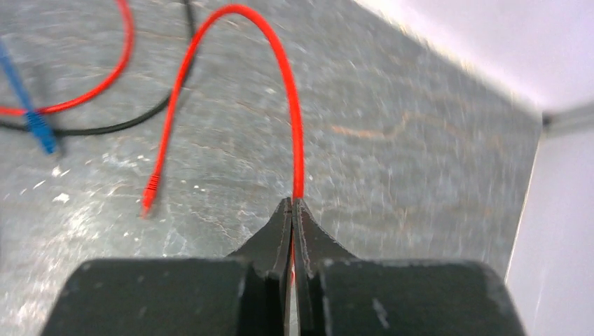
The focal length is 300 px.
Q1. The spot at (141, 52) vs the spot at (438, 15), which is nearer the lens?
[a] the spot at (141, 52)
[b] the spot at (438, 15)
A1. a

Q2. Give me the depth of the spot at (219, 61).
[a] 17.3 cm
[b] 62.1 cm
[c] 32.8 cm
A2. c

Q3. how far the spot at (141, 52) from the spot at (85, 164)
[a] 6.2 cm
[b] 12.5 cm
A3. b

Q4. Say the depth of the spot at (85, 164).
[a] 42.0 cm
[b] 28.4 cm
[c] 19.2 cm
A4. b

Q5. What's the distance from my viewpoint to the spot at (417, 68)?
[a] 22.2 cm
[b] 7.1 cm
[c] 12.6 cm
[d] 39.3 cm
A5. d

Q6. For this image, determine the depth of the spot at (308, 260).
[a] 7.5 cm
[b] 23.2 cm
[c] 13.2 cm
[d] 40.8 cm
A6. a

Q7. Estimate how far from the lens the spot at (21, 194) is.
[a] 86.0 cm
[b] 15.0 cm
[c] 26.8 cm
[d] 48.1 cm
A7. c

